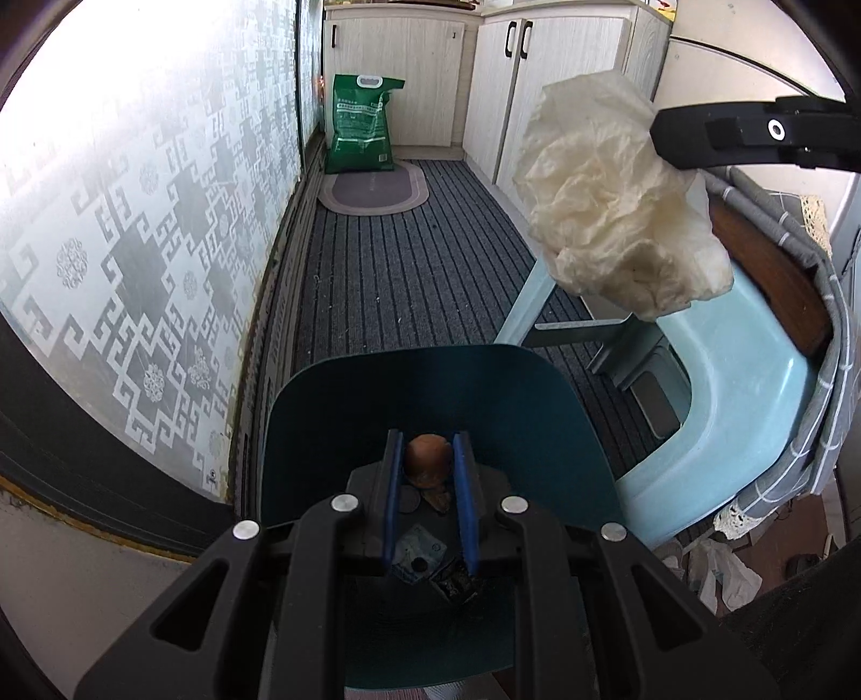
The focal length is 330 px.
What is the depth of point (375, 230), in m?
0.857
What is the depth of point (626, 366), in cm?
55.7
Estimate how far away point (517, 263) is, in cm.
81.7
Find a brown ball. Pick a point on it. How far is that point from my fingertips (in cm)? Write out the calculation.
Where the fingertips would meet: at (427, 443), depth ~ 13.1 cm
Brown ball: at (429, 453), depth ~ 11.6 cm
Forward = object depth - fingertip depth = 11.6 - 13.1 = -1.5 cm
Right of the fingertips ~ 0.1 cm
Down from the fingertips ~ 0.0 cm
Distance = sqrt(forward**2 + right**2 + down**2) = sqrt((-1.5)**2 + 0.1**2 + 0.0**2) = 1.5 cm
